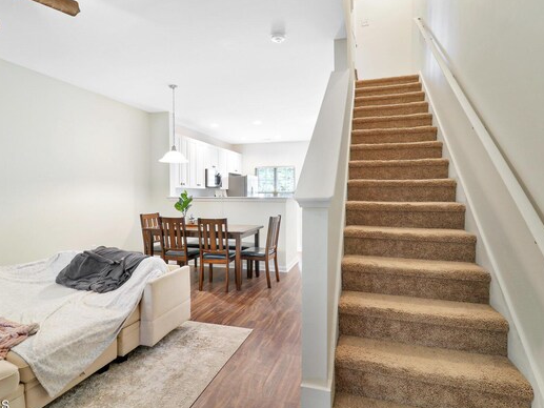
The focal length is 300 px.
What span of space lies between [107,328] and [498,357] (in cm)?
226

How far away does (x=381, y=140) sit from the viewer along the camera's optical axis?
2991 mm

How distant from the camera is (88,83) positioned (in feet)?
13.2

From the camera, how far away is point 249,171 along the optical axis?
8.83 m

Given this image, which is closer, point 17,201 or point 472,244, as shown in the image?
point 472,244

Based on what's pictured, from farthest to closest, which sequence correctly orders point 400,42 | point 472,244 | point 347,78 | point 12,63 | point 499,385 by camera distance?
point 400,42
point 12,63
point 347,78
point 472,244
point 499,385

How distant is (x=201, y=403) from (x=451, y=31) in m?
3.30

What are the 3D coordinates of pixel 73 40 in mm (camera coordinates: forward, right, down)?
(2885, -1946, -1600)

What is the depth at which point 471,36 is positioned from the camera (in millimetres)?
2056

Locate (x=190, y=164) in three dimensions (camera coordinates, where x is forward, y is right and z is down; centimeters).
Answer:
(625, -170, -83)

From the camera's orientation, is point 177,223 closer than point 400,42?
Yes

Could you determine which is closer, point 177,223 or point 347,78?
point 347,78

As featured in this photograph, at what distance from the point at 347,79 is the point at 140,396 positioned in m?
2.52

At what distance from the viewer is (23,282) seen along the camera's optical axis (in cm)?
261

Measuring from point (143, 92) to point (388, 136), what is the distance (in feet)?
11.5

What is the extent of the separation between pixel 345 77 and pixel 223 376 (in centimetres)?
230

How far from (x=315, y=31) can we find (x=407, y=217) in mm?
1943

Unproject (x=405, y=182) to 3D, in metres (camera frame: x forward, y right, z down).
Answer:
(2.33, 1.01, -0.17)

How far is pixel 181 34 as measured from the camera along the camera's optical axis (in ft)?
9.32

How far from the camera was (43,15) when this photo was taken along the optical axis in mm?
2455

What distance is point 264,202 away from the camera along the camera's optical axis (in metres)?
5.13

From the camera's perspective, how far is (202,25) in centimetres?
270

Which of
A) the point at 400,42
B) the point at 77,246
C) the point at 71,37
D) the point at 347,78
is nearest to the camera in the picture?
the point at 347,78
